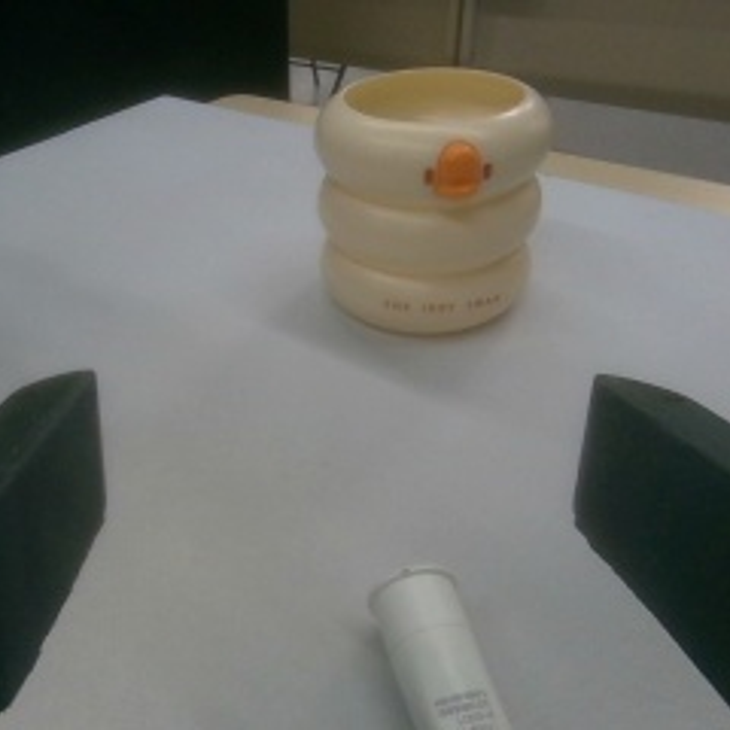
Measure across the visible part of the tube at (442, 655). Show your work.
Physical span ~ 2.3 cm
Opposite edges: (392, 674), (475, 643)
Span in pixels = sqrt((475 - 392)**2 + (674 - 643)**2) = 89 px
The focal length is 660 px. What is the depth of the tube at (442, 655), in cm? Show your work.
Distance = focal length * physical span / span in pixels = 660 * 2.3 / 89 = 17.1 cm
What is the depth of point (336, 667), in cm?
19.4
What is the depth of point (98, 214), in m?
0.46
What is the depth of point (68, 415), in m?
0.08
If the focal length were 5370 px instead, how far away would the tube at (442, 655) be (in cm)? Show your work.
Distance = focal length * physical span / span in pixels = 5370 * 2.3 / 89 = 138.8 cm
